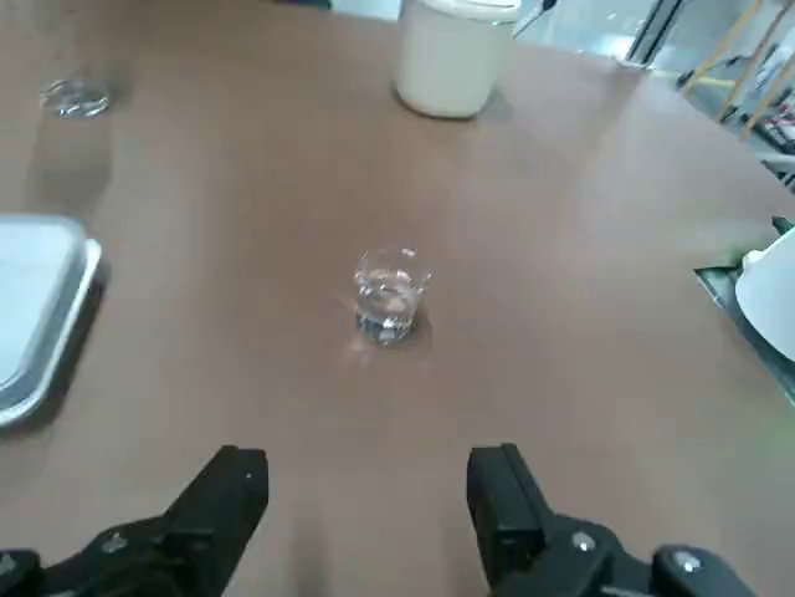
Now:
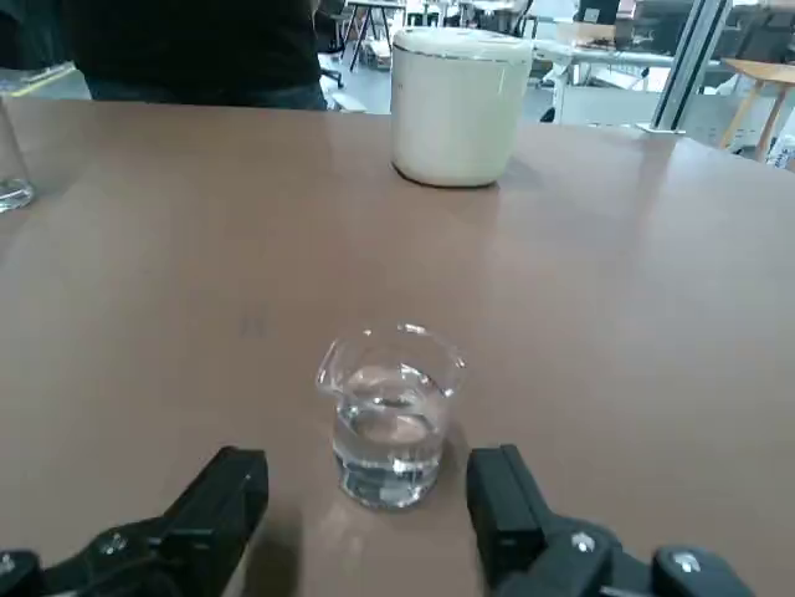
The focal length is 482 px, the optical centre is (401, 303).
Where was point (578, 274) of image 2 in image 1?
[520, 207]
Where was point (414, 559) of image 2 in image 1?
[397, 367]
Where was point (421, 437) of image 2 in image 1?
[403, 309]
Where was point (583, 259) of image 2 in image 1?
[527, 195]
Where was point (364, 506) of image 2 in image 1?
[372, 342]
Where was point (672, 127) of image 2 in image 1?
[644, 60]
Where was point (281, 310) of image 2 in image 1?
[316, 220]
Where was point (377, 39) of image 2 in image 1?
out of view
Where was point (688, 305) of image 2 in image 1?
[589, 238]
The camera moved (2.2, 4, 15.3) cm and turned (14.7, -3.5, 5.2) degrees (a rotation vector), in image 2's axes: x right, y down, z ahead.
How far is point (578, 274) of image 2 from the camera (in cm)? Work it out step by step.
Match in image 1: (520, 207)
Lens distortion: small
Without the rotation = (520, 207) rotated by (-14.7, 3.5, -5.2) degrees = (545, 320)
Shift in y = 320 − 274 = 46 px
Pixels from centre = 320 − 303 = 17 px
Depth = (focal length × move down − pixels from centre × move ahead) ÷ shift = (482 × 4 − 17 × 15.3) ÷ 46 = (1928 − 260.1) ÷ 46 = 1667.9 ÷ 46 = 36.3 cm
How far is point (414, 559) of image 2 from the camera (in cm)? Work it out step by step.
Match in image 1: (397, 367)
Lens distortion: small
Without the rotation = (397, 367) rotated by (-14.7, 3.5, -5.2) degrees = (440, 499)
Shift in y = 499 − 559 = -60 px
Pixels from centre = 499 − 303 = 196 px
Depth = (focal length × move down − pixels from centre × move ahead) ÷ shift = (482 × 4 − 196 × 15.3) ÷ (-60) = (1928 − 2998.8) ÷ (-60) = -1070.8 ÷ (-60) = 17.8 cm
